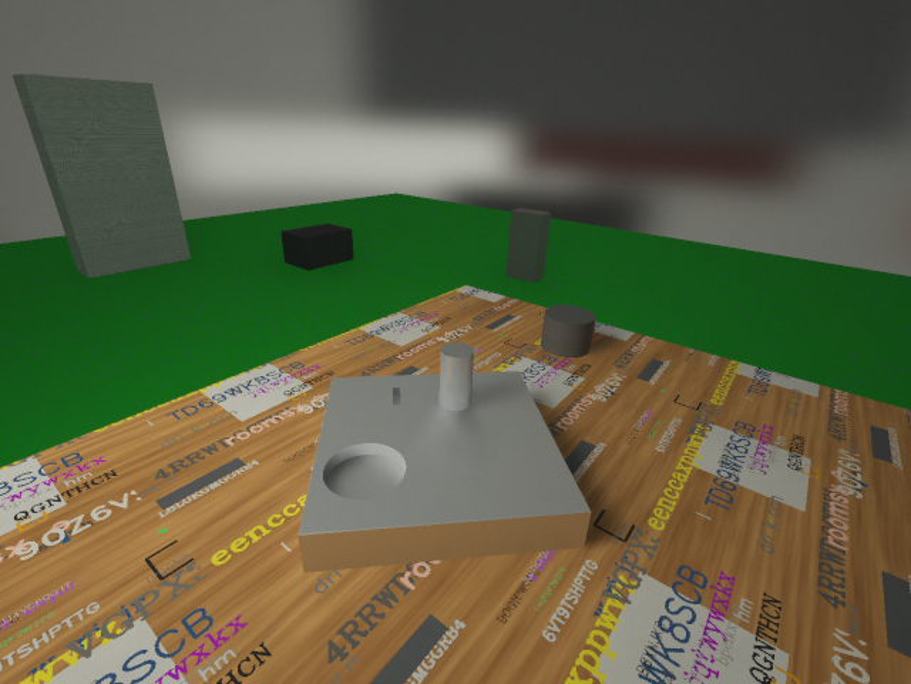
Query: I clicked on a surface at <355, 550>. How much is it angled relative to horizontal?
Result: 90°
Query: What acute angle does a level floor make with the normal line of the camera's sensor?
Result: 26°
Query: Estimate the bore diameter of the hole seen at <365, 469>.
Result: 2 inches
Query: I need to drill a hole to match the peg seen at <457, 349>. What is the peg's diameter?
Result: 1 inch
